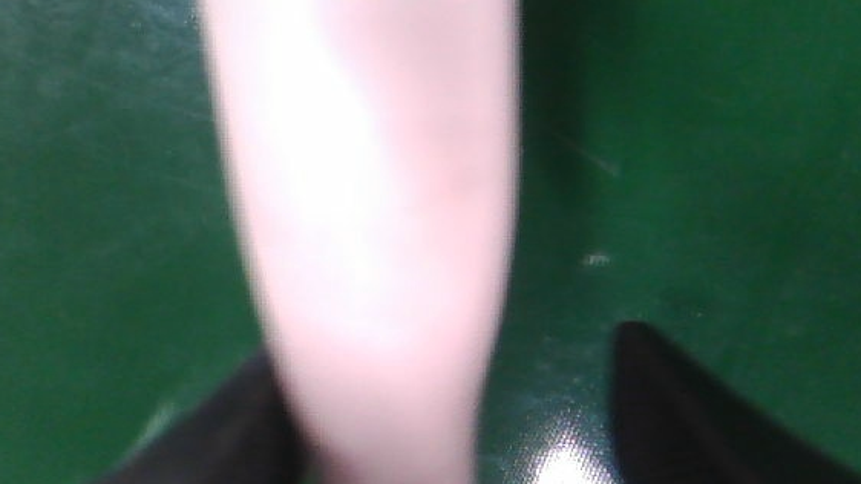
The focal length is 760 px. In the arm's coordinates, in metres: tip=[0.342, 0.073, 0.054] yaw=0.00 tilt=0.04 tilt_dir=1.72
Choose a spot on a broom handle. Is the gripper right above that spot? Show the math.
Broom handle: at (369, 190)
Going straight down, the gripper lands at: (456, 380)
Offset right in the image ≈ -0.012 m
Offset up in the image ≈ 0.035 m
Image right, in the arm's axes = (cos(yaw), sin(yaw)) = (cos(0.00), sin(0.00)) = (1.000, 0.000)
Image up, in the arm's axes = (-sin(yaw), cos(yaw)) = (0.000, 1.000)
Move = offset right × image right + offset up × image up = -0.012 × (1.000, 0.000) + 0.035 × (0.000, 1.000) = (-0.012, 0.035) m
Target = tip + move = (0.342, 0.073) + (-0.012, 0.035) = (0.330, 0.108) m
Distance to move = √((-0.012)² + 0.035²) = 0.037 m
Lined up (within 0.02 m)? 0.037 ≥ 0.02, so no
